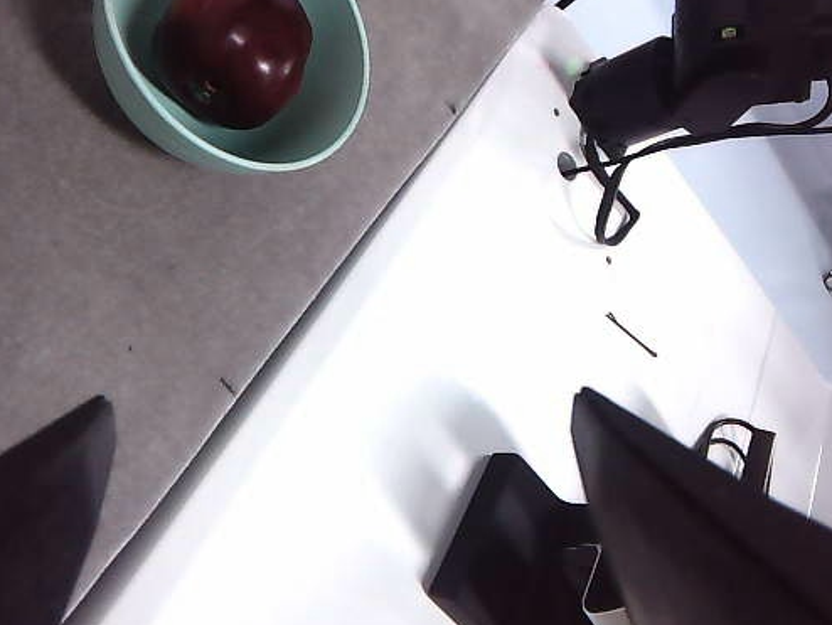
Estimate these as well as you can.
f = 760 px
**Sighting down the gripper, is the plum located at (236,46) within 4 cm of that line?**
no

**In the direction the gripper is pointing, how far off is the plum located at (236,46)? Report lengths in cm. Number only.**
20.8

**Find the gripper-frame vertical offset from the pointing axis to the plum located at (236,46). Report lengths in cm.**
up by 3.3

